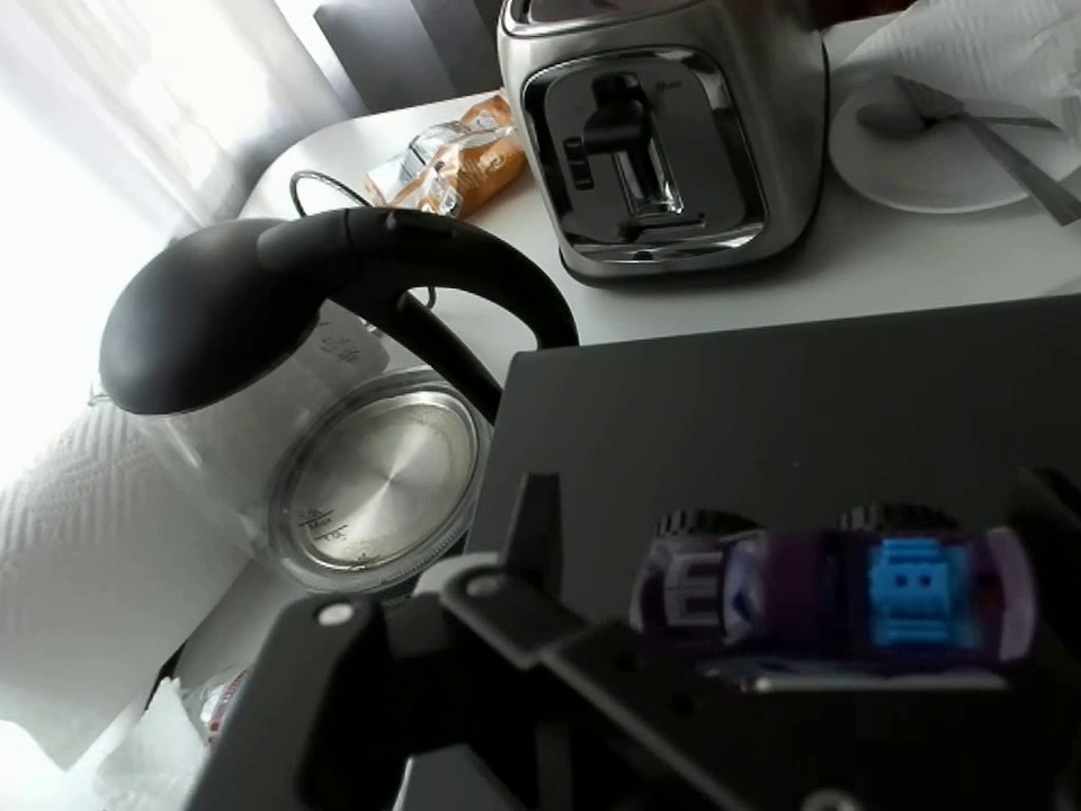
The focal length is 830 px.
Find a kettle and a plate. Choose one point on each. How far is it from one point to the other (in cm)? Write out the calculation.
Kettle: at (283, 415), depth ≈ 49.1 cm
Plate: at (932, 176), depth ≈ 52.3 cm
Difference in the image plane ≈ 42.5 cm
Depth difference = 52.3 − 49.1 = 3.2 cm
Straight-line distance = √(difference in the image plane² + depth difference²) = √(42.5² + 3.2²) = 42.6 cm
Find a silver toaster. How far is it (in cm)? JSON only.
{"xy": [662, 88], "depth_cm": 43.5}
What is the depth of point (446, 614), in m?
0.11
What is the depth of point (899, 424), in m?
0.21
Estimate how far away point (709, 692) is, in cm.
8.8
